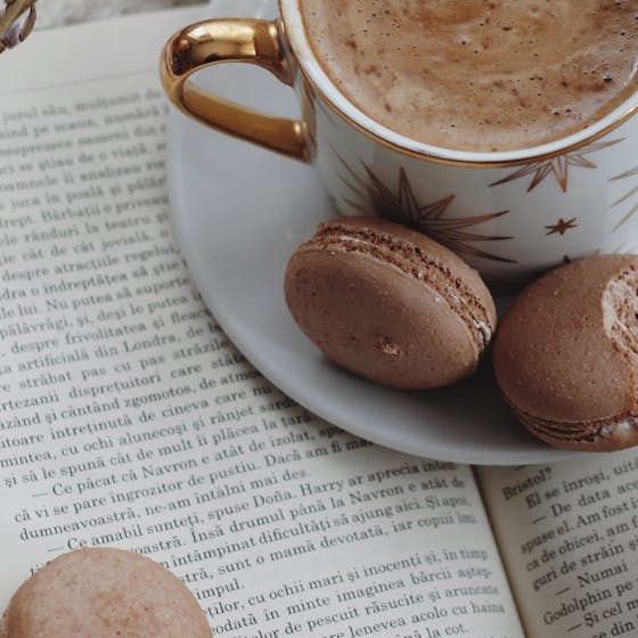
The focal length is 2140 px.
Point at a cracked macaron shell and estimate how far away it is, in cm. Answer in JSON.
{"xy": [390, 303], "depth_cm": 44.2}
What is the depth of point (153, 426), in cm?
47.7
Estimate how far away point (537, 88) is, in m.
0.440
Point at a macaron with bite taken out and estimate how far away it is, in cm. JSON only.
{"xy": [586, 354], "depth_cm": 44.3}
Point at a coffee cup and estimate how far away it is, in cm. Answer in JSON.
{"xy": [482, 34], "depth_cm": 44.4}
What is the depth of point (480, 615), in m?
0.470
